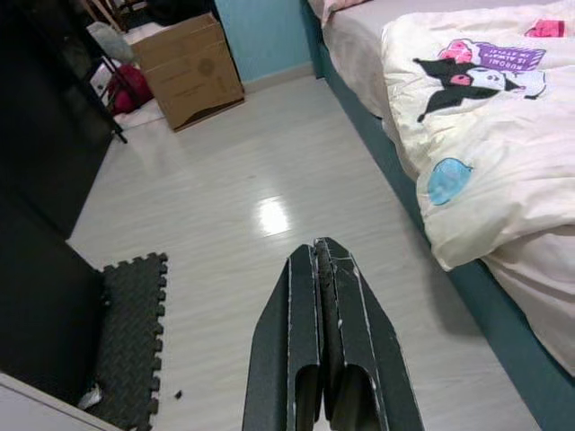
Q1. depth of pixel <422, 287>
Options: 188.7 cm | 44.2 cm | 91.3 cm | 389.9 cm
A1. 91.3 cm

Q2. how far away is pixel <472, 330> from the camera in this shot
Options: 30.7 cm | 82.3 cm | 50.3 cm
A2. 82.3 cm

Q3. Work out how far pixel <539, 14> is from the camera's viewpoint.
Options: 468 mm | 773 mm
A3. 773 mm

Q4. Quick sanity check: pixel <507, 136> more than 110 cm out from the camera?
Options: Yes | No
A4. No

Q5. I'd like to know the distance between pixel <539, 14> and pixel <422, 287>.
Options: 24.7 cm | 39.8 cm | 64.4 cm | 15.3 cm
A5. 64.4 cm

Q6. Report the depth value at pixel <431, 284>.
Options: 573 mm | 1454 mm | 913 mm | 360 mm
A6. 913 mm

